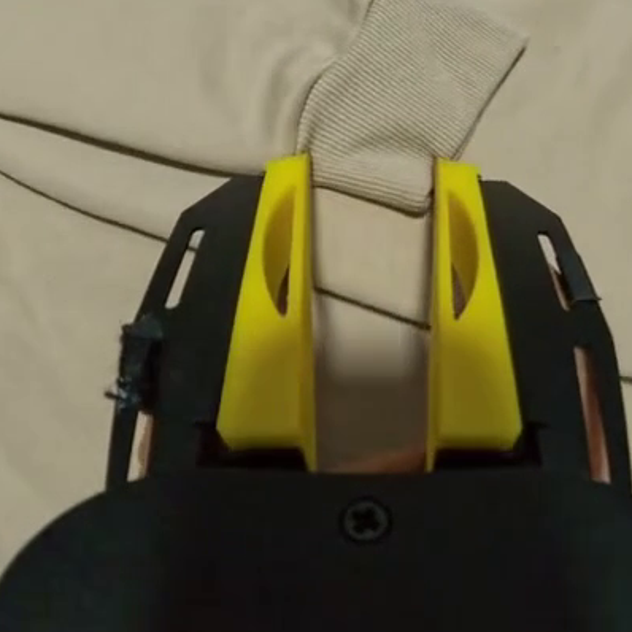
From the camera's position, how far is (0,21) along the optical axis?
180 millimetres

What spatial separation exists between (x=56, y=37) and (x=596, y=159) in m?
0.269

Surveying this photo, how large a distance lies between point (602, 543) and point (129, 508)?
0.199 ft

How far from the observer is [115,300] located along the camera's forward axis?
176mm

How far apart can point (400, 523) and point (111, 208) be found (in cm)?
16.5

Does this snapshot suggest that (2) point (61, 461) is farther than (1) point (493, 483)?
Yes

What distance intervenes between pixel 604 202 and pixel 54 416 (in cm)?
25.3

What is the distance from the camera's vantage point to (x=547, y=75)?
15.9 cm

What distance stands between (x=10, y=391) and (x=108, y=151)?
0.119 m

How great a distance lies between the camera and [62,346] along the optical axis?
0.181m

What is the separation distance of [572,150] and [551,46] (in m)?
0.055

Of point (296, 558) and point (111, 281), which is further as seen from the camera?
point (111, 281)

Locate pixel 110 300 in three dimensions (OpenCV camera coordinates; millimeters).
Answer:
(-85, -3, 176)

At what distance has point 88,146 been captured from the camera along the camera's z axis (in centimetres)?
17.3

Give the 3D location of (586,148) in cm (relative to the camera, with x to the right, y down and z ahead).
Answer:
(11.7, -6.7, 15.7)

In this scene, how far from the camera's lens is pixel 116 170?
171 millimetres

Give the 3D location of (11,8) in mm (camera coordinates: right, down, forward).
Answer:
(-185, -156, 181)

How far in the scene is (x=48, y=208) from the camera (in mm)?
177

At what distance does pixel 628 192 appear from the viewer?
0.509 feet

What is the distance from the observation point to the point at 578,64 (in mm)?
159
